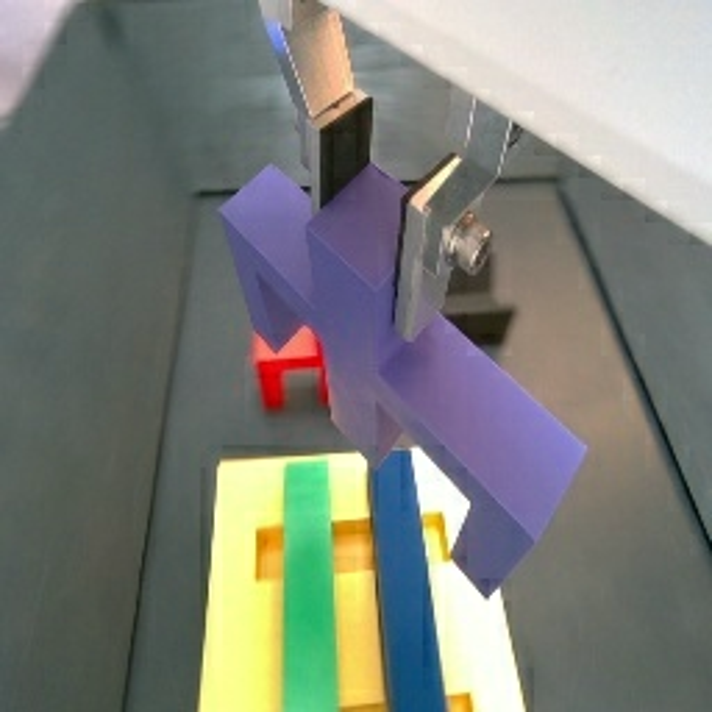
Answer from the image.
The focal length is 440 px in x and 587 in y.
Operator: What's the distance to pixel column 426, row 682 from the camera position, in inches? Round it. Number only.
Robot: 11
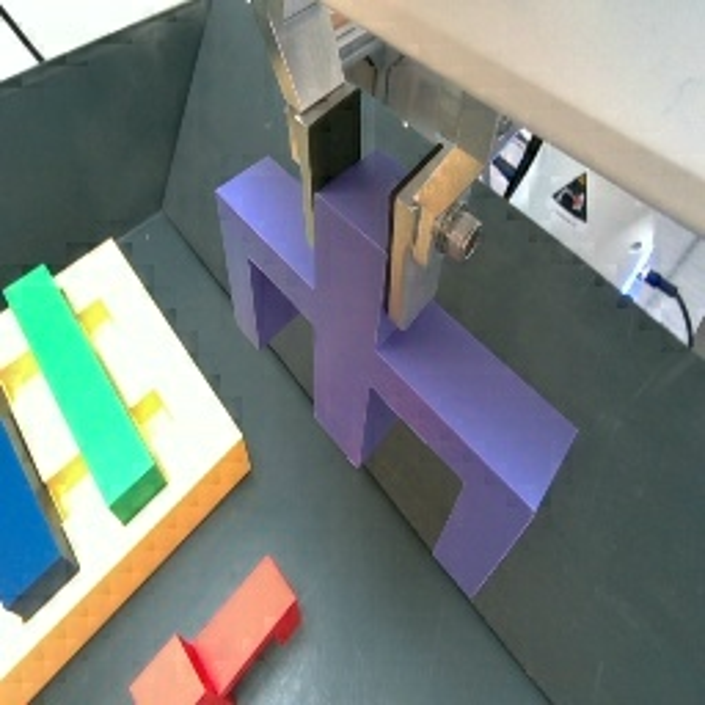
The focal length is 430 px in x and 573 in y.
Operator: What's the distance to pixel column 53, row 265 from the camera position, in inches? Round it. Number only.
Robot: 19
